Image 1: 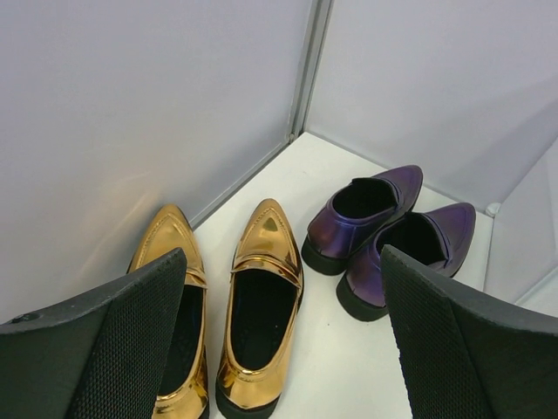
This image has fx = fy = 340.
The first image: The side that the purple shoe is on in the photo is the right.
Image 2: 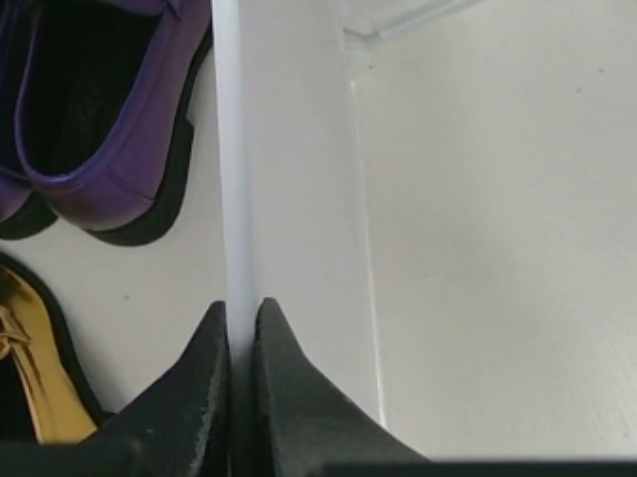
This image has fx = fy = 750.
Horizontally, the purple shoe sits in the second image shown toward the left.
